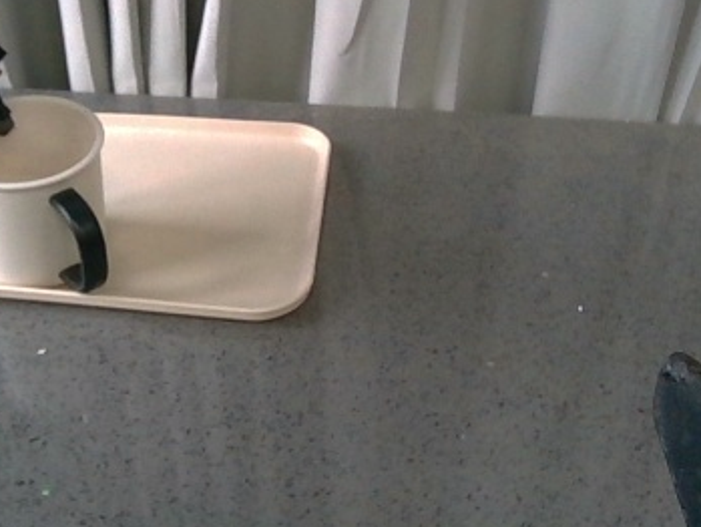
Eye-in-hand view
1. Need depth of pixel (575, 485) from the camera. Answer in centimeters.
It's 39.6 centimeters away.
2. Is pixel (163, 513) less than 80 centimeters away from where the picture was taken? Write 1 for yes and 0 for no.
1
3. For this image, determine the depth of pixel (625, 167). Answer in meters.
The camera is 0.637 meters from pixel (625, 167).
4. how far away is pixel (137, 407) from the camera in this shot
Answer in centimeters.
It's about 41.6 centimeters away.
